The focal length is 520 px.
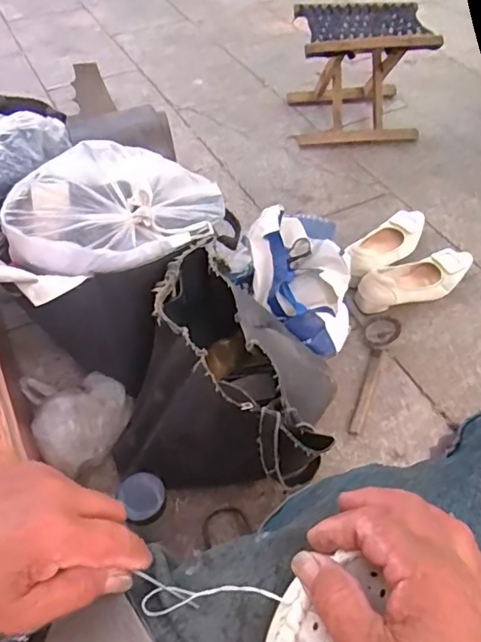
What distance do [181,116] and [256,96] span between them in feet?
0.686

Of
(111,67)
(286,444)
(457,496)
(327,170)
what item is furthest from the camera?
(111,67)

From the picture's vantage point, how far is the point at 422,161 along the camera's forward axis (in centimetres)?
117.8

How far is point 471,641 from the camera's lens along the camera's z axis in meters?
0.203

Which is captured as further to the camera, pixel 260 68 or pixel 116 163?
pixel 260 68

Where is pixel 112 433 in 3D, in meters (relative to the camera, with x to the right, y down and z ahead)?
(-0.180, 0.158, 0.738)

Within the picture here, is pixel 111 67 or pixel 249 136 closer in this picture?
pixel 249 136

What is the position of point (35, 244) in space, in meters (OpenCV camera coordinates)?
(-0.256, -0.095, 0.654)

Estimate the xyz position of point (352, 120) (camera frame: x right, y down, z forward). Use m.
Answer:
(0.276, -0.495, 1.289)

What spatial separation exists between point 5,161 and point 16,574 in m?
0.641

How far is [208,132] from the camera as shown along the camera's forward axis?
127.1 cm

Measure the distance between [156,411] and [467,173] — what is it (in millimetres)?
911

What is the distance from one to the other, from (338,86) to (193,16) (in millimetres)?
641

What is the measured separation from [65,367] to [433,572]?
2.369 feet

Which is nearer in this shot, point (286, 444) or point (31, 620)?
point (31, 620)

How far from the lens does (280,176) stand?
1.157 m

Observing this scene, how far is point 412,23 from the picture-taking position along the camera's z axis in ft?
3.636

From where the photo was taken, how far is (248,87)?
4.499 feet

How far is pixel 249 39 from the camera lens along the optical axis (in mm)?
1536

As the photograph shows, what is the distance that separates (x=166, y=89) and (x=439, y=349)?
98.1cm

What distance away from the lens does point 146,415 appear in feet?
2.204

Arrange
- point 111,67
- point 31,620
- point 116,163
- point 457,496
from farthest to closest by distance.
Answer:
point 111,67, point 116,163, point 457,496, point 31,620

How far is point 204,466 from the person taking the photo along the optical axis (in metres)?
0.646
